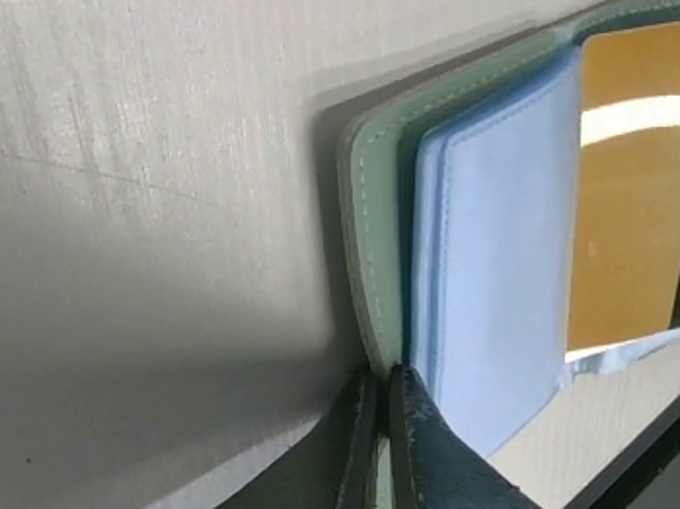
Q1. Along the gripper's forward direction, how far do the fingertips have left to the orange-gold card at (649, 186)?
A1. 5.3 centimeters

Q2. Along the gripper's forward direction, how far do the fingertips have left to the open card holder at (488, 264)?
A2. 1.7 centimeters

Q3. is the orange-gold card at (649, 186) more right than the gripper fingers
A3. yes

